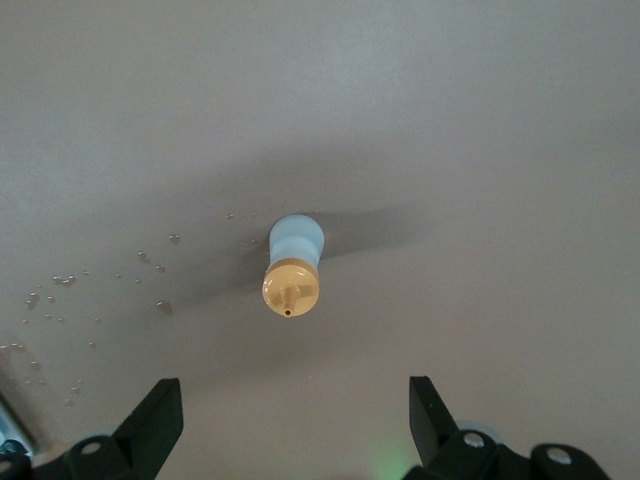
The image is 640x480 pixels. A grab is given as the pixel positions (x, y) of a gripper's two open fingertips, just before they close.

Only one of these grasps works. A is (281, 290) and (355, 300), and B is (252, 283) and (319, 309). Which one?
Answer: B

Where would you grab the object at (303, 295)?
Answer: [[255, 272], [330, 282]]

